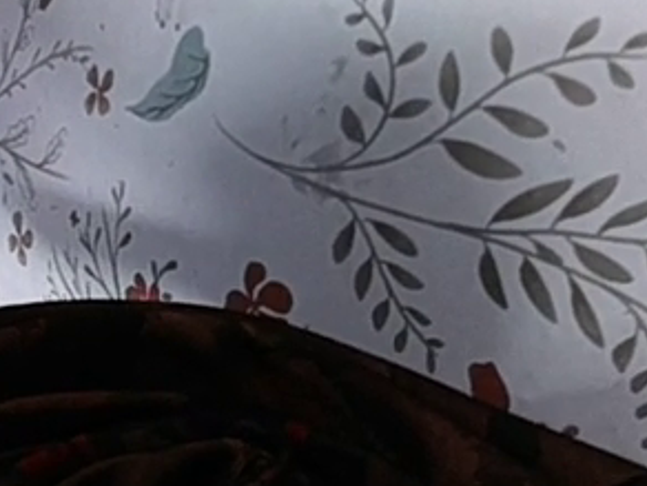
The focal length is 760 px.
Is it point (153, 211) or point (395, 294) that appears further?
point (153, 211)

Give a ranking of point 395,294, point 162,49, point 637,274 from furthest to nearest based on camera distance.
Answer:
point 162,49 > point 395,294 > point 637,274

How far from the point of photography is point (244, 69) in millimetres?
138

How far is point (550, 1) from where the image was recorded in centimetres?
9.9

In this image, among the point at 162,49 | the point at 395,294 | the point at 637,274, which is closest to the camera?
the point at 637,274

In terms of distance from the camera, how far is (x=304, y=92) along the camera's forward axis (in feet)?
0.424

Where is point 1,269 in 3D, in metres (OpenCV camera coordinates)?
(-0.094, 0.009, 0.208)

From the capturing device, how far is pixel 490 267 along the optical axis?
4.30 inches

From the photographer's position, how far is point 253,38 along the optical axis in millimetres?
136

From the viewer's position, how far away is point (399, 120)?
0.117 m

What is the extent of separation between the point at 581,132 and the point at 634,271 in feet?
0.067

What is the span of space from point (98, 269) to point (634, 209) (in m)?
0.123

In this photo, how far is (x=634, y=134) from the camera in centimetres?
9.4

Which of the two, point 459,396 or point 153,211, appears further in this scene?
point 153,211

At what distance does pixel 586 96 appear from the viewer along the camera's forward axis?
9.8 cm

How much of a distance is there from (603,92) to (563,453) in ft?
0.167

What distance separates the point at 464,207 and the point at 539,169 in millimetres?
13

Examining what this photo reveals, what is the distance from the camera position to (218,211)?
0.145 m

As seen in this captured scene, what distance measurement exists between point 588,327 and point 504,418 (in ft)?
0.064

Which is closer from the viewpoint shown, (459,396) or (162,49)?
(459,396)

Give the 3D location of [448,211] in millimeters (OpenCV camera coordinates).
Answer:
(19, -5, 113)

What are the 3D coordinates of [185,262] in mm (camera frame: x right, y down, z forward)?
(-28, 4, 153)
